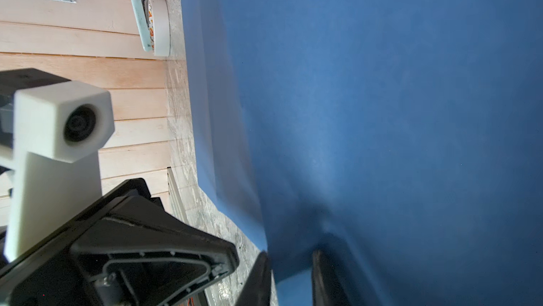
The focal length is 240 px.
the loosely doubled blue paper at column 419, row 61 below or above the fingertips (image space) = above
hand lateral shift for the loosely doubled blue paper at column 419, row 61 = right by 2.5 cm
